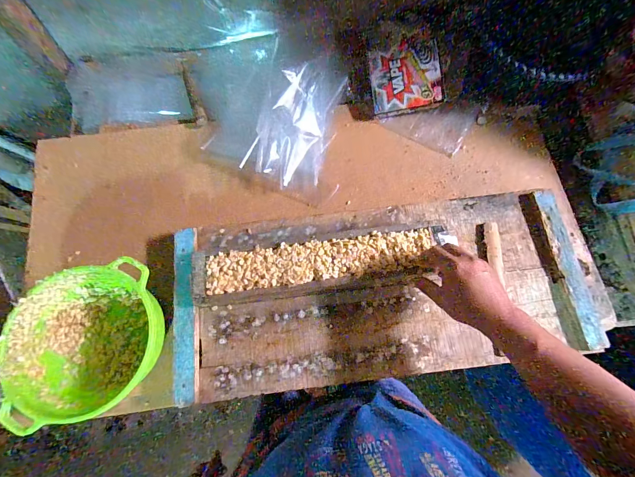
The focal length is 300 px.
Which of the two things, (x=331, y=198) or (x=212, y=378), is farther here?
(x=331, y=198)

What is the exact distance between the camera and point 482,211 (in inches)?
21.70

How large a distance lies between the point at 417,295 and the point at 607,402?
0.250m

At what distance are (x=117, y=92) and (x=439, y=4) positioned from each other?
681mm

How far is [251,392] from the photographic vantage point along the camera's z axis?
0.472m

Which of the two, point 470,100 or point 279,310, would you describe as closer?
point 279,310

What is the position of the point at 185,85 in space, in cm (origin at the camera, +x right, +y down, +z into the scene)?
(-28.4, -32.8, 64.6)

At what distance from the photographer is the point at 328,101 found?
2.044ft

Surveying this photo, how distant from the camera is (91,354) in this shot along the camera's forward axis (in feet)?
1.663

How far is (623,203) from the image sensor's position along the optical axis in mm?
568

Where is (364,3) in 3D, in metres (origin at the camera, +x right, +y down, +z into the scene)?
(0.093, -0.460, 0.590)

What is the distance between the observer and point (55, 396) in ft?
1.457

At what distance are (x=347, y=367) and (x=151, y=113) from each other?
0.633m

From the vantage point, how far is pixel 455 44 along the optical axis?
1.973ft

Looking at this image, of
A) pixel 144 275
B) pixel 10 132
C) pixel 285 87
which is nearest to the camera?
pixel 144 275

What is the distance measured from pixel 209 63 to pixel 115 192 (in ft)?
1.124

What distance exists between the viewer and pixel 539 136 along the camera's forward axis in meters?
0.605

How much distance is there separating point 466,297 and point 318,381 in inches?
10.06

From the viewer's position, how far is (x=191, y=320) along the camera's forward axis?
0.491 metres

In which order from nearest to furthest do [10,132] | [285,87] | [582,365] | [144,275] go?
[582,365] → [144,275] → [285,87] → [10,132]

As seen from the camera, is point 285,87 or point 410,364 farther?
point 285,87

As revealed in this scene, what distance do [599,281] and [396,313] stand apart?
0.389m

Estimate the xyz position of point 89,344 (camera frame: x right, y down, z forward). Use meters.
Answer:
(-0.387, 0.179, 0.511)
